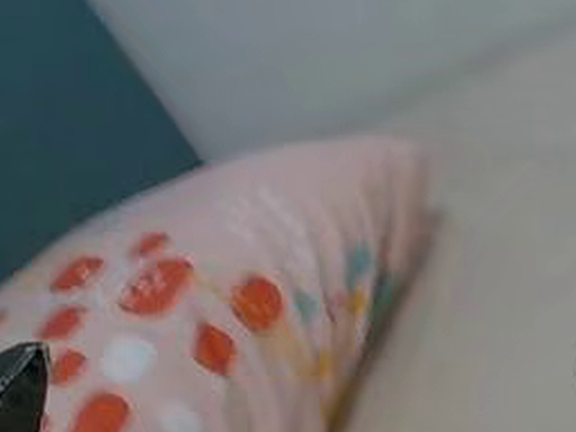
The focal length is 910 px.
nearest pick (the spot at pixel [199, 214], the spot at pixel [221, 43])	the spot at pixel [199, 214]
the spot at pixel [129, 235] camera distance	538 millimetres
the spot at pixel [129, 239]/the spot at pixel [131, 336] farther from lens	the spot at pixel [129, 239]
the spot at pixel [64, 46] observed depth	957 millimetres
viewer distance to the spot at pixel [192, 264]	483 millimetres
